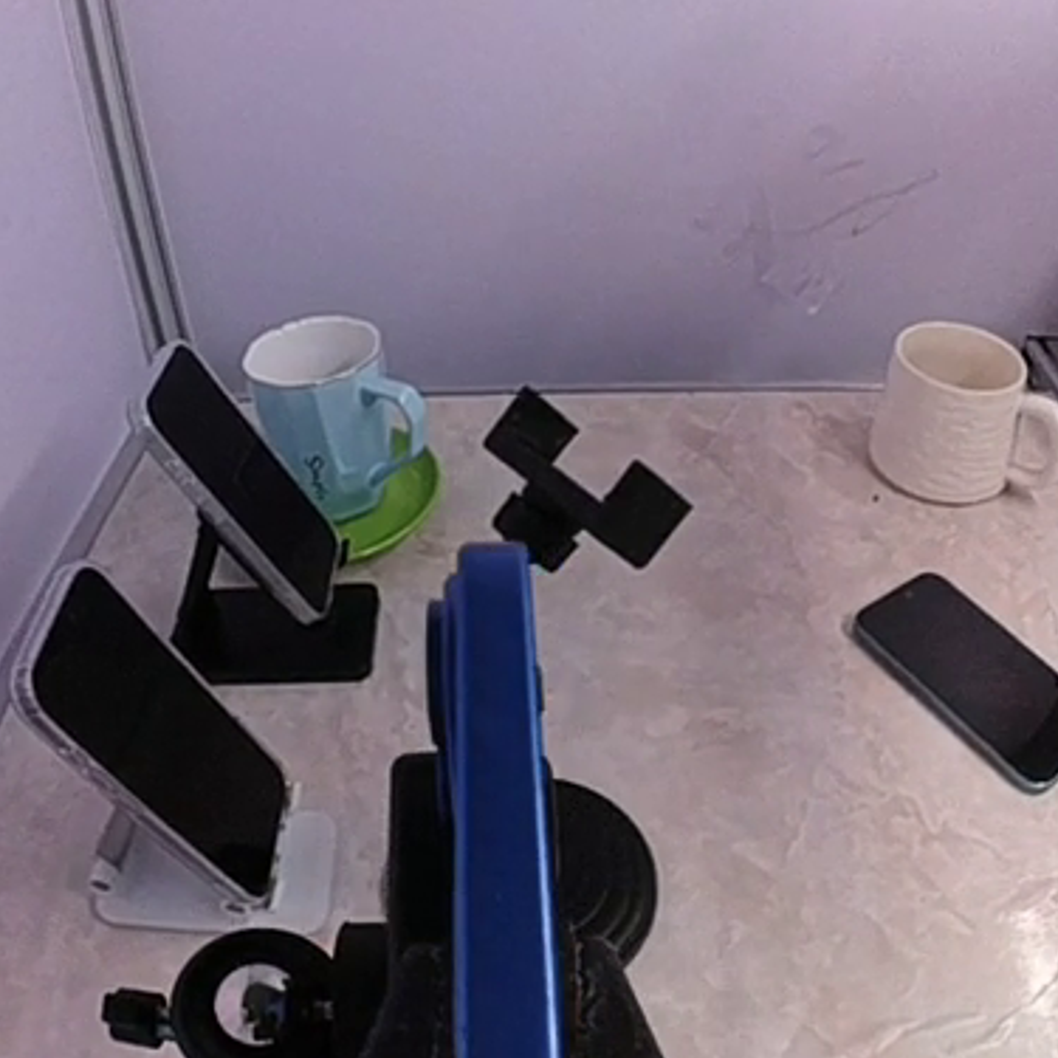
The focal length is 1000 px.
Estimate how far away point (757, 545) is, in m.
0.589
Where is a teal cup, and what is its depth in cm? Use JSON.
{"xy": [331, 407], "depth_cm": 56.4}
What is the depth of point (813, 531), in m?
0.597
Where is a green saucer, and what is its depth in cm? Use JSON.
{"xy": [413, 492], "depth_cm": 63.7}
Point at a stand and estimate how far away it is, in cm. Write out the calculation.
Pixel: (229, 633)
Opposite edges: (184, 595), (373, 639)
Size in pixels = sqrt((373 - 184)^2 + (639 - 595)^2) = 194 px
Physical size: about 10.8 cm
Distance = focal length * physical size / size in pixels = 1000 * 10.8 / 194 = 55.7 cm
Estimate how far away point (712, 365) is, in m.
0.812
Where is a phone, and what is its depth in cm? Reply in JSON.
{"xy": [1014, 709], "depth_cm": 46.0}
